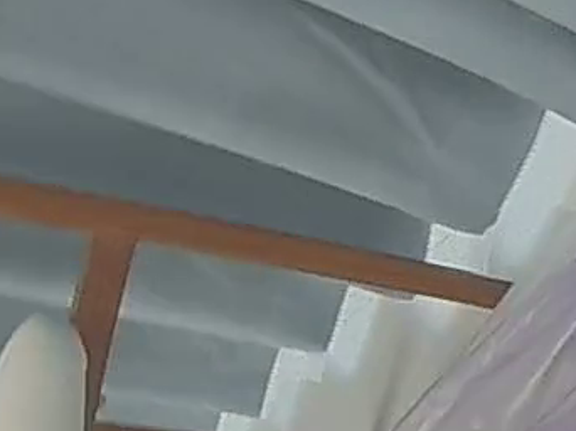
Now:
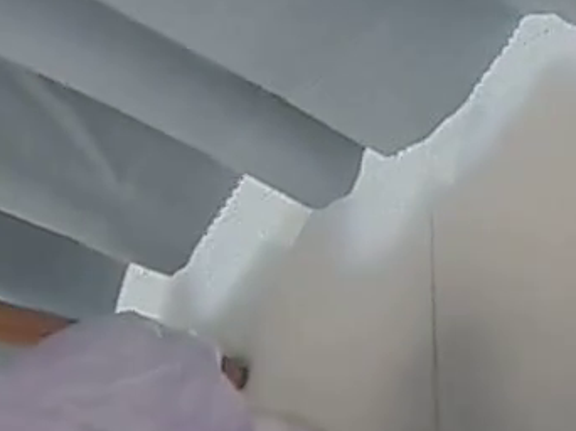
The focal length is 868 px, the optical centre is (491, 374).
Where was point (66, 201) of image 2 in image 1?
[394, 171]
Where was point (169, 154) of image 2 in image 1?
[488, 116]
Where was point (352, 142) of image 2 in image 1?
out of view
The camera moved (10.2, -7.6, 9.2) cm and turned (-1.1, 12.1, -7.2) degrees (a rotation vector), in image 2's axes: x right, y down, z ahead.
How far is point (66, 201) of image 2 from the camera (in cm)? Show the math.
Match in image 1: (394, 171)
Lens distortion: too large to triangulate
Estimated depth ≈ 57.5 cm
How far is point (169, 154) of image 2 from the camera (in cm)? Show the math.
Match in image 1: (488, 116)
Lens distortion: too large to triangulate
Estimated depth ≈ 61.5 cm
